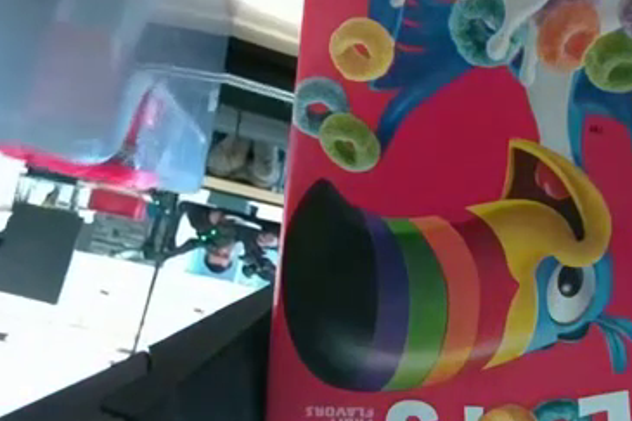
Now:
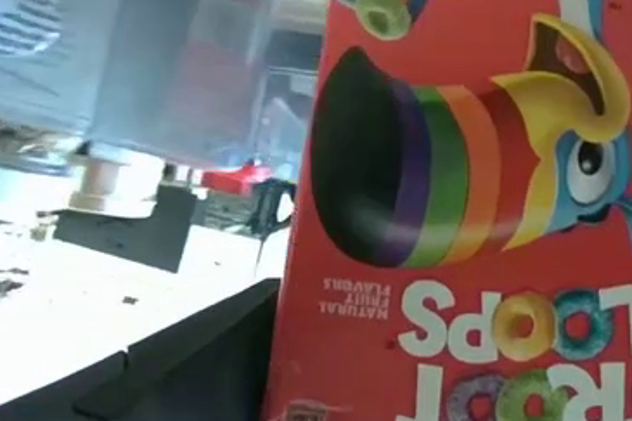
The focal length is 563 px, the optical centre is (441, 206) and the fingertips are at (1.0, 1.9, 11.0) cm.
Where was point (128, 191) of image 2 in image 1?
out of view
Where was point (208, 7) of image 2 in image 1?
out of view
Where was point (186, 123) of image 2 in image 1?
[48, 122]
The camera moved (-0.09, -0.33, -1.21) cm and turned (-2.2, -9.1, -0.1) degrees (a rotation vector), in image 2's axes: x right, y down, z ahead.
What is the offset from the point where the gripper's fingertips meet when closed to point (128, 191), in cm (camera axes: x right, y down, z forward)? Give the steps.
Match in image 1: out of view, so can't triangulate
Depth by eye: about 24.7 cm
Right of the camera = (x - centre x) * depth / focal length = (128 - 441) * 24.7 / 563 = -13.7 cm
Down from the camera = (y - centre y) * depth / focal length = (191 - 206) * 24.7 / 563 = -0.7 cm
Offset = (right, down, depth) - fingertips = (-13.7, -0.7, 24.7) - (1.0, 1.9, 11.0) = (-14.7, -2.6, 13.7) cm
Is that point where the fingertips would close? no
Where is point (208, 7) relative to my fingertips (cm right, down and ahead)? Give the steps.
Match in image 1: out of view, so can't triangulate
Depth by eye: about 12.7 cm
Right of the camera = (x - centre x) * depth / focal length = (208 - 441) * 12.7 / 563 = -5.3 cm
Down from the camera = (y - centre y) * depth / focal length = (7 - 206) * 12.7 / 563 = -4.5 cm
Offset = (right, down, depth) - fingertips = (-5.3, -4.5, 12.7) - (1.0, 1.9, 11.0) = (-6.3, -6.4, 1.7) cm
Is that point where the fingertips would close? no
